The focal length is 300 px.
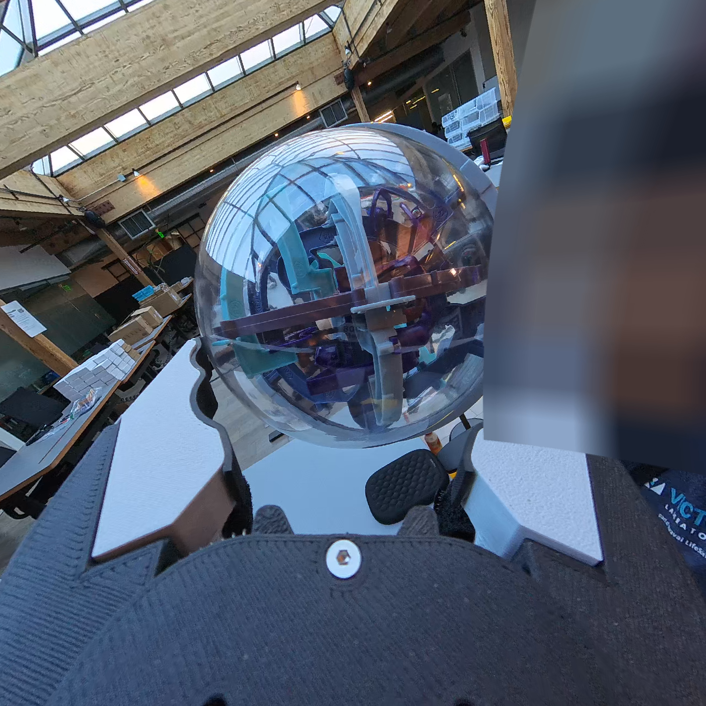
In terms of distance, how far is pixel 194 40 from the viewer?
3.13m

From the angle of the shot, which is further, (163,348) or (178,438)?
(163,348)

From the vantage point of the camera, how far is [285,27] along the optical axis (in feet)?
11.18

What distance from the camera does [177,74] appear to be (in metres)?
3.19

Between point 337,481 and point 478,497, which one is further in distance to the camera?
point 337,481

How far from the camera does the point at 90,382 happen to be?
279.7 centimetres

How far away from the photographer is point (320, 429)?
0.12m

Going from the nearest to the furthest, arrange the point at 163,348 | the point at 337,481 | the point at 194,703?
the point at 194,703 → the point at 337,481 → the point at 163,348

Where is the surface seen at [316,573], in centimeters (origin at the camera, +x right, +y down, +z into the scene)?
(-0.6, 3.6, 4.9)

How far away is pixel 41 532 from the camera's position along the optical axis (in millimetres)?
58

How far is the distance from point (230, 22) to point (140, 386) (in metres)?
4.76

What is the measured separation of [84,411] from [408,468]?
2.88m

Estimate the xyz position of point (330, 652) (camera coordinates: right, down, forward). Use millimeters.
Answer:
(-3, 41, 41)

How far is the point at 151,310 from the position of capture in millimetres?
4588

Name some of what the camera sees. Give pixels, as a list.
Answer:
- clear maze ball (343,282)

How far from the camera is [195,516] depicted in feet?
0.20

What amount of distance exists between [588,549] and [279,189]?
133mm

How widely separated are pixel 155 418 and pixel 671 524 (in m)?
0.47
